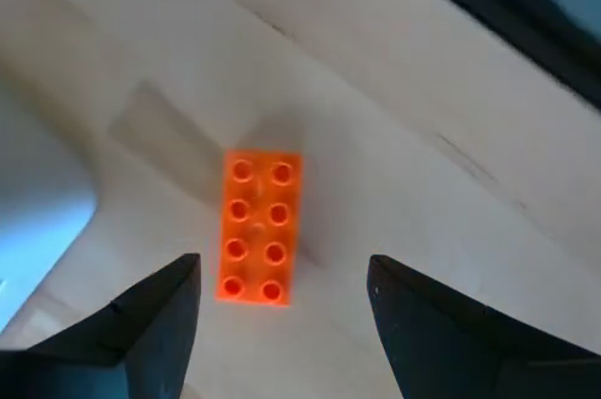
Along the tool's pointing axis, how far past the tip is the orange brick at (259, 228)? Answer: approx. 5.3 centimeters
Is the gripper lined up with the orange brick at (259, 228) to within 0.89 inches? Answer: yes
